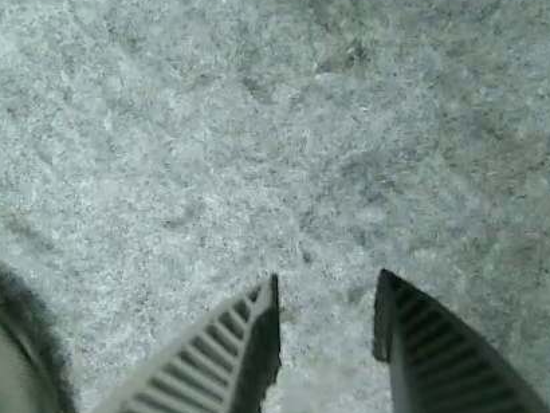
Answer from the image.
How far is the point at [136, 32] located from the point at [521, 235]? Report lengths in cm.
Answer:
15.2
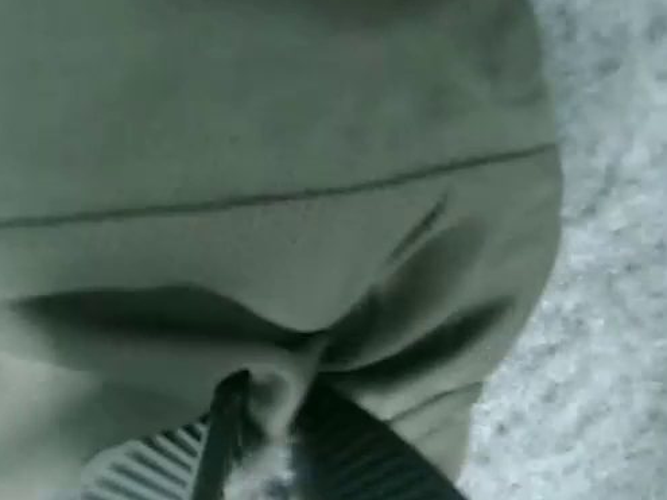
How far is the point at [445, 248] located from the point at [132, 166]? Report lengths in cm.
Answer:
5.5
